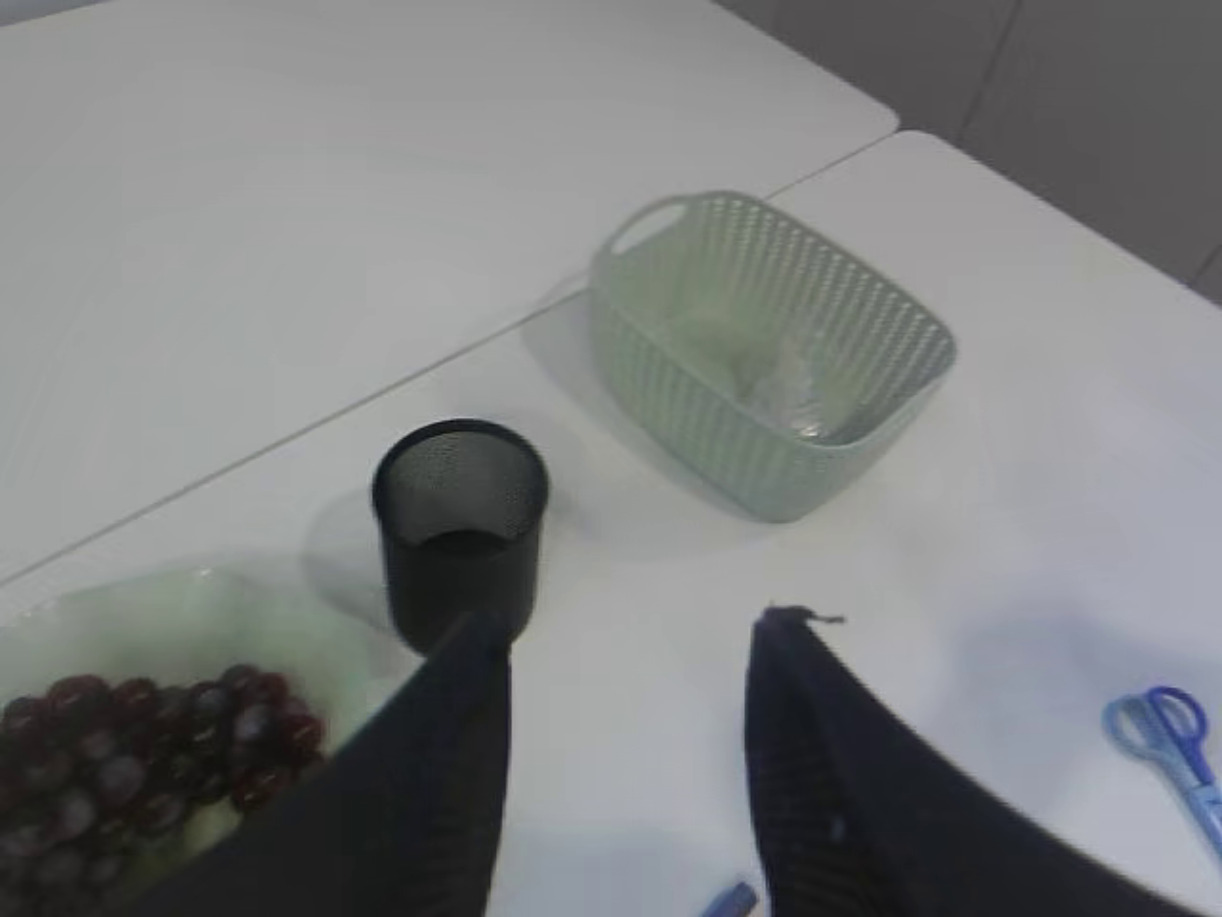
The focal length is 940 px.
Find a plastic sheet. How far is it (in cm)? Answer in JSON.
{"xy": [793, 392], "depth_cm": 61.8}
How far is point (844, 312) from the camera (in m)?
0.626
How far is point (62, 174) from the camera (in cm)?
72.2
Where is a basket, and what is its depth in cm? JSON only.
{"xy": [766, 488], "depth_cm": 54.2}
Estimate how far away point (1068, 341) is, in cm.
71.4
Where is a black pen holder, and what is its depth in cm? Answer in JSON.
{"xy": [461, 524], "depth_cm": 52.8}
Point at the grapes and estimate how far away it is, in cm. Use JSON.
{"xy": [134, 746], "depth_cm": 37.5}
